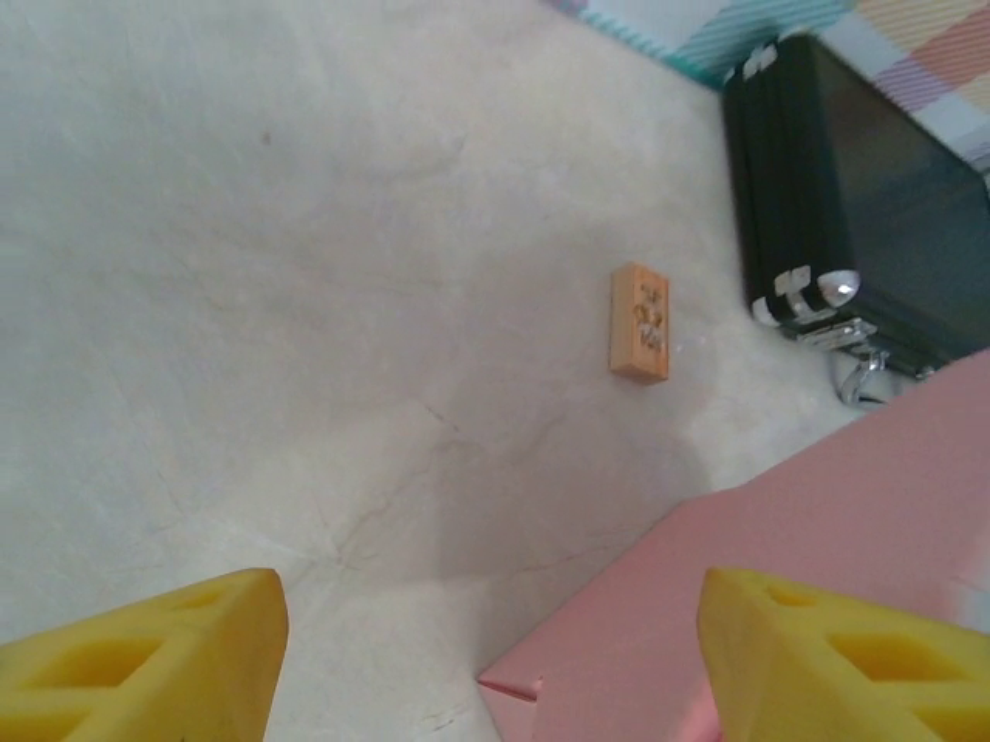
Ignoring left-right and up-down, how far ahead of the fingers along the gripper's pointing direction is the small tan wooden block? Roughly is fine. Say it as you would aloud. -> Two hundred twenty-four millimetres
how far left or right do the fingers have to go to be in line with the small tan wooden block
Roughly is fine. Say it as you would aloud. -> Right by seventy-eight millimetres
